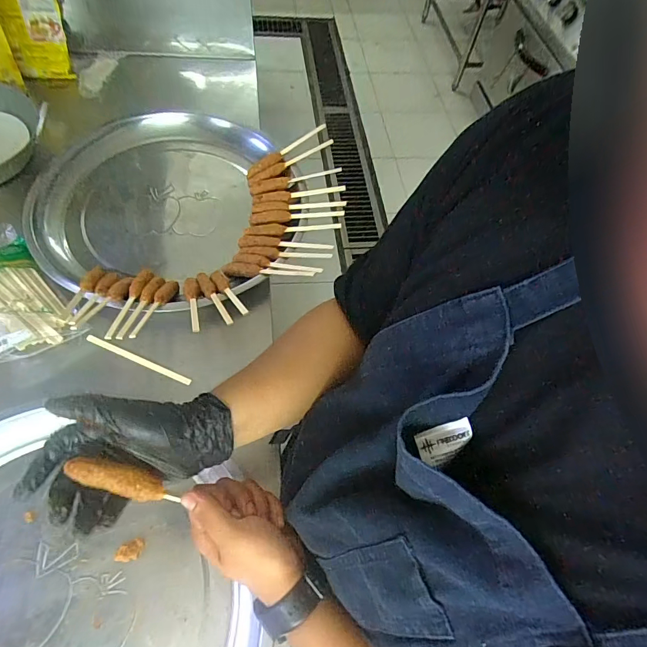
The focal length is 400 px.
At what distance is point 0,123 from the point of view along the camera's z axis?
0.825m

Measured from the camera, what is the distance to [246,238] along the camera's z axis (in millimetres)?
717

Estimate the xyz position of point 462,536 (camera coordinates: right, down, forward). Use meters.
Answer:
(0.071, 0.111, 0.206)

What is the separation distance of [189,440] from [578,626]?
26.9cm

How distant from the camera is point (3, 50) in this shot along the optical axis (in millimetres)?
812

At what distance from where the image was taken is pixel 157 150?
0.838 m

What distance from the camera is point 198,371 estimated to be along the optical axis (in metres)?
0.584

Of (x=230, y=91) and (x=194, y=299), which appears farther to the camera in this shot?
(x=230, y=91)

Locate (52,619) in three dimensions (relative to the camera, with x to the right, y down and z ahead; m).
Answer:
(-0.308, 0.336, 0.419)

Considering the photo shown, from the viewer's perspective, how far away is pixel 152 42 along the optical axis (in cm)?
124.4

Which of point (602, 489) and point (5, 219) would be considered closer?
point (602, 489)

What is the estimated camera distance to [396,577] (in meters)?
0.235

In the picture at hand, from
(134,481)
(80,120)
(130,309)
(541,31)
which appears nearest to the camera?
(134,481)

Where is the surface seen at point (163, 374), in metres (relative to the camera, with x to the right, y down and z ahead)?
(-0.242, 0.078, 0.584)

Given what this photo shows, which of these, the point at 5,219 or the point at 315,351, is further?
the point at 5,219

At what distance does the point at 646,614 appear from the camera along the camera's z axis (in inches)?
6.11

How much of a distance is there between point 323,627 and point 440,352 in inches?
9.34

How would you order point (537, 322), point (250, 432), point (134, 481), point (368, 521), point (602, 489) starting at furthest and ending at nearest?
point (250, 432) → point (134, 481) → point (368, 521) → point (537, 322) → point (602, 489)

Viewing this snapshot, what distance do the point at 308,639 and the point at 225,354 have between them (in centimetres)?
39.9

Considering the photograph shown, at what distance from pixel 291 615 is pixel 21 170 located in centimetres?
86.3

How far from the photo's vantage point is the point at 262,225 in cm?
72.5

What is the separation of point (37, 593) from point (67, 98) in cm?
107.2

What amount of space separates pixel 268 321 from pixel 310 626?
0.417 m
